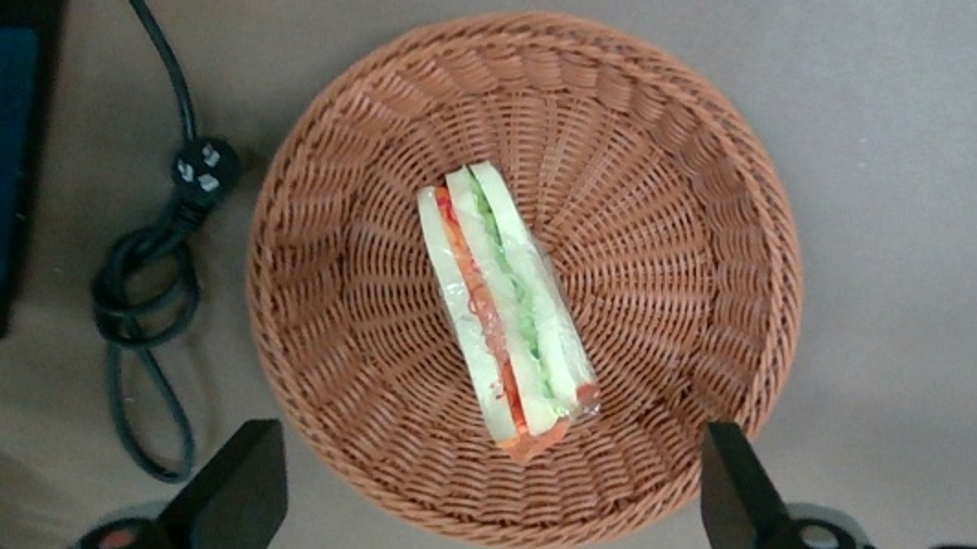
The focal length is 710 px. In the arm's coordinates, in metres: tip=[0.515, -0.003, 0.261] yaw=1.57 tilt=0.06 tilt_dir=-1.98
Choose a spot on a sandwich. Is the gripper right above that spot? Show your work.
Sandwich: at (533, 379)
Going straight down, the gripper lands at: (548, 247)
Gap right in the image ~ -0.004 m
Gap up in the image ~ -0.047 m
Image right, in the arm's axes = (cos(yaw), sin(yaw)) = (cos(1.57), sin(1.57)) = (0.001, 1.000)
Image up, in the arm's axes = (-sin(yaw), cos(yaw)) = (-1.000, 0.001)
Move = gap right * image right + gap up * image up = -0.004 * (0.001, 1.000) + (-0.047) * (-1.000, 0.001) = (0.047, -0.004) m
New position = tip + move = (0.515, -0.003) + (0.047, -0.004) = (0.562, -0.007) m
Distance to move = sqrt(0.047**2 + (-0.004)**2) = 0.047 m
Lined up (within 0.02 m)? 0.047 >= 0.02, so no
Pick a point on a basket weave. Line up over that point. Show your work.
Basket weave: at (647, 190)
Going straight down, the gripper lands at: (548, 247)
Gap right in the image ~ 0.053 m
Gap up in the image ~ 0.025 m
Image right, in the arm's axes = (cos(yaw), sin(yaw)) = (cos(1.57), sin(1.57)) = (0.001, 1.000)
Image up, in the arm's axes = (-sin(yaw), cos(yaw)) = (-1.000, 0.001)
Move = gap right * image right + gap up * image up = 0.053 * (0.001, 1.000) + 0.025 * (-1.000, 0.001) = (-0.025, 0.053) m
New position = tip + move = (0.515, -0.003) + (-0.025, 0.053) = (0.490, 0.050) m
Distance to move = sqrt((-0.025)**2 + 0.053**2) = 0.059 m
Lined up before the move (within 0.02 m)? 0.059 >= 0.02, so no
